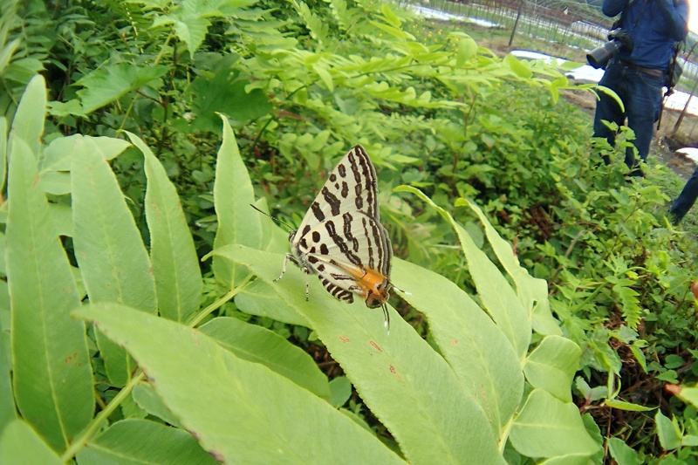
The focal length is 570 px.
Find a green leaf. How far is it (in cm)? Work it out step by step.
Position in the image: (236, 395)
Endpoints: (78, 311), (400, 461)
Apparent span = √((400 − 78)² + (461 − 311)²) = 355 px
Physical span ≈ 7.2 cm
Depth = focal length × physical span / apparent span = 570 × 7.2 / 355 = 11.6 cm
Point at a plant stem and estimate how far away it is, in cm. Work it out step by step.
Position in the image: (100, 419)
Endpoints: (62, 461), (142, 372)
Apparent span = √((142 − 62)² + (461 − 372)²) = 120 px
Physical span ≈ 2.7 cm
Depth = focal length × physical span / apparent span = 570 × 2.7 / 120 = 12.8 cm
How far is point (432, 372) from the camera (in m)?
0.147
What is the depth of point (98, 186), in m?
0.151
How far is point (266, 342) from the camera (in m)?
0.166
